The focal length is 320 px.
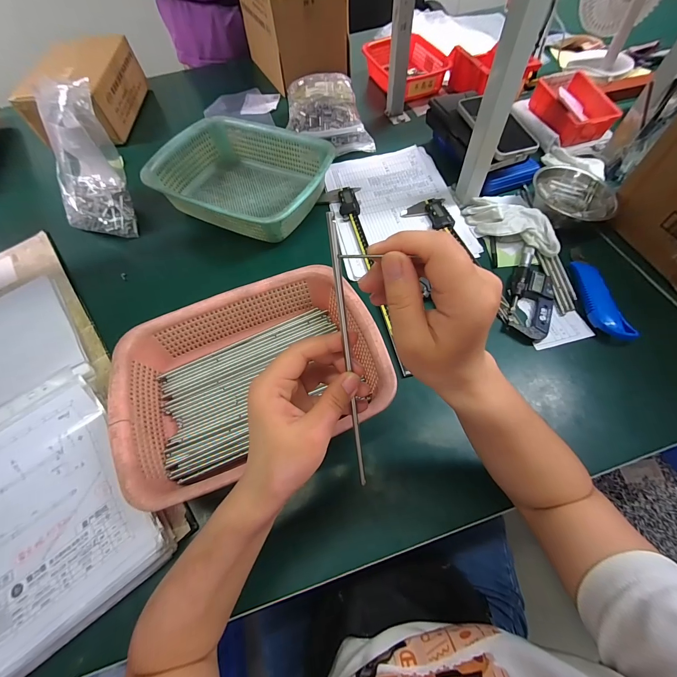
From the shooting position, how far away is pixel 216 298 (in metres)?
0.405

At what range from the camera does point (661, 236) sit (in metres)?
0.446

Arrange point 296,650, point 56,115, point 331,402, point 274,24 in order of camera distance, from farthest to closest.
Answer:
point 274,24
point 56,115
point 296,650
point 331,402

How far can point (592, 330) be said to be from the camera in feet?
1.385

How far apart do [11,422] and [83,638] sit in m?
0.239

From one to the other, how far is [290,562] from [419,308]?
0.300 m

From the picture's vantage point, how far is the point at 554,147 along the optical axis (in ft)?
1.925

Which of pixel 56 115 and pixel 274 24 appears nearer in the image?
pixel 56 115

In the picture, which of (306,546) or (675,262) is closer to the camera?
(306,546)

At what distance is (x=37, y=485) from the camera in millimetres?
344

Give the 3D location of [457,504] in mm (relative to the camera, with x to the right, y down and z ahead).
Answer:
(129, 179, 344)

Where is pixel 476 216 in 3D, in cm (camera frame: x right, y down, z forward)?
(22.8, -20.1, 52.3)

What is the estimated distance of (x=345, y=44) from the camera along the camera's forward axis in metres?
0.713

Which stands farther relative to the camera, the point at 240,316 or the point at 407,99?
the point at 407,99

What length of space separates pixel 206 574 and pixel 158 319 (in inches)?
11.40

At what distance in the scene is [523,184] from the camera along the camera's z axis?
21.61 inches

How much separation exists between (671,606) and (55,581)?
483 mm

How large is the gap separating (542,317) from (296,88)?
0.646 meters

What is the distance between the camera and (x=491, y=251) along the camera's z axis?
19.77 inches

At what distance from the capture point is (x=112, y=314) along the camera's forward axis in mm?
516

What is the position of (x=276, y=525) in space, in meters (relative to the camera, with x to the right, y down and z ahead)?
(-0.066, 0.199, 0.339)

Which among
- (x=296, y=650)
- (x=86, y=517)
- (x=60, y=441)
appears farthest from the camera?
(x=296, y=650)

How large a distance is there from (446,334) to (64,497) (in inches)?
16.71
